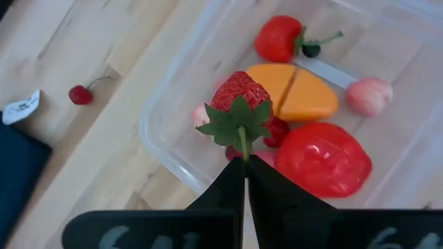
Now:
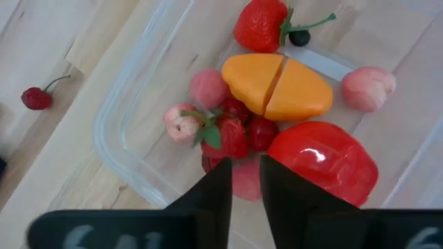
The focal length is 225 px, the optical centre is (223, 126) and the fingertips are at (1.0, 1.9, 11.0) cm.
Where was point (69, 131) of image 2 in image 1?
[106, 125]
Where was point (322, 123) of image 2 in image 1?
[327, 124]
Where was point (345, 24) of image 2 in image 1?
[352, 39]
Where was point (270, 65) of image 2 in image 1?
[284, 74]
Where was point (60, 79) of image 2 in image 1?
[100, 79]
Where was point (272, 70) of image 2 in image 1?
[286, 78]
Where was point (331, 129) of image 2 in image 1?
[335, 130]
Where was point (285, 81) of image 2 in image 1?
[297, 88]
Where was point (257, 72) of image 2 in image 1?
[273, 80]
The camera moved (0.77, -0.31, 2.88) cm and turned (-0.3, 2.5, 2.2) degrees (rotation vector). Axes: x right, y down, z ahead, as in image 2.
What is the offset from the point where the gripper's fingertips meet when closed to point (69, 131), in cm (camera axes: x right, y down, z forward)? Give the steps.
In image 1: (106, 125)
Lens distortion: small
Without the rotation = (106, 125) rotated by (0.3, -2.5, -2.2) degrees = (93, 129)
Disparity in x = 93 - 69 = 24 px
Pixels from centre = 93 - 223 = -130 px
Depth = (focal length * move right - pixels from centre * move ahead) / disparity = (225 * 0.77 - (-130) * 2.88) / 24 = (173.25 - (-374.4)) / 24 = 547.65 / 24 = 22.8 cm
Right of the camera ~ -15.8 cm
Down from the camera ~ 0.5 cm
From the fingertips = (right, down, depth) - fingertips = (-15.8, 0.5, 22.8) - (1.0, 1.9, 11.0) = (-16.8, -1.4, 11.8) cm
Between the fingers? no
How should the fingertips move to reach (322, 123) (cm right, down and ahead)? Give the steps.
In image 1: (327, 124)
Lens distortion: small
Without the rotation = (327, 124) rotated by (0.3, -2.5, -2.2) degrees = (315, 119)
Disparity in x = 315 - 322 = -7 px, too small to triangulate
Estimated depth ~ 13.4 cm
Right of the camera = (x - centre x) * depth / focal length = (322 - 223) * 13.4 / 225 = 5.9 cm
Down from the camera = (y - centre y) * depth / focal length = (123 - 126) * 13.4 / 225 = -0.2 cm
From the fingertips = (right, down, depth) - fingertips = (5.9, -0.2, 13.4) - (1.0, 1.9, 11.0) = (4.9, -2.1, 2.4) cm
Between the fingers? no
